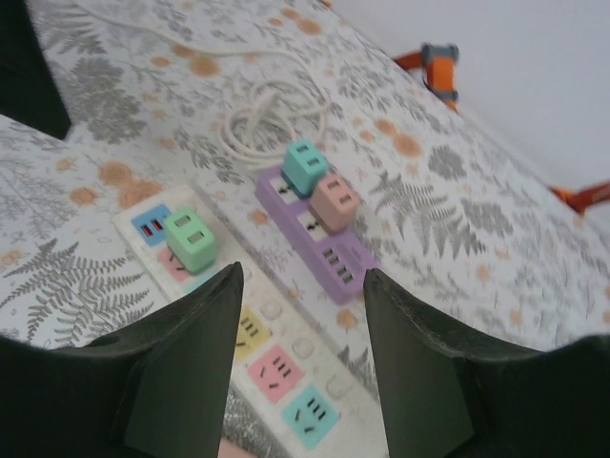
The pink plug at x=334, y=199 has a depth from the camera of 34.1 cm.
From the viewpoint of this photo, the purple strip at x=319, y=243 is 36.8 cm away.
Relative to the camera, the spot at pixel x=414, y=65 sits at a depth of 61.9 cm.
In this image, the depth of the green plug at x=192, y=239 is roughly 29.2 cm.
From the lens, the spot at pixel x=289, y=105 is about 50.1 cm away.
